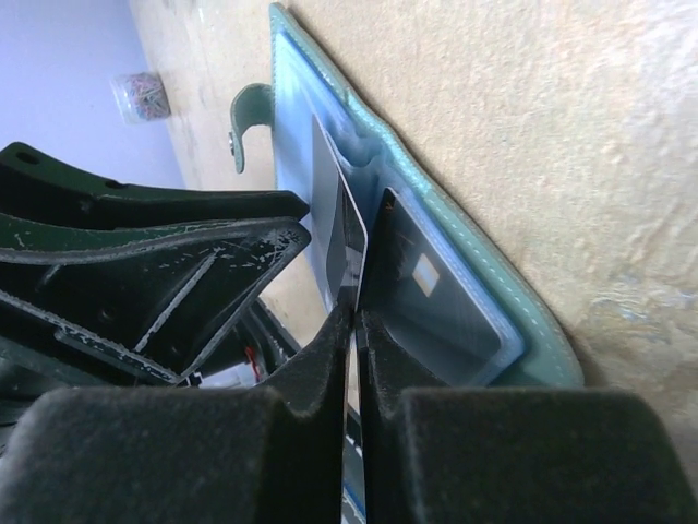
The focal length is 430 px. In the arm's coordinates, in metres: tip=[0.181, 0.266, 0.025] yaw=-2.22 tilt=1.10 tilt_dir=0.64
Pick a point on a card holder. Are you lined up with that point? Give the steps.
Card holder: pixel (307, 87)
Where the gripper would land if it went straight down: (393, 298)
Gap right in the picture ~ -0.045 m
Gap up in the picture ~ 0.065 m
Picture right, in the arm's axes = (cos(yaw), sin(yaw)) = (cos(-2.22), sin(-2.22)) = (-0.605, -0.797)
Picture up, in the arm's axes = (-sin(yaw), cos(yaw)) = (0.797, -0.605)
Move = gap right * picture right + gap up * picture up = -0.045 * (-0.605, -0.797) + 0.065 * (0.797, -0.605) = (0.079, -0.003) m
Goal = tip + move = (0.181, 0.266) + (0.079, -0.003) = (0.260, 0.263) m
Length of the move = sqrt(0.079**2 + (-0.003)**2) = 0.079 m
Lined up (within 0.02 m)? 0.079 >= 0.02, so no
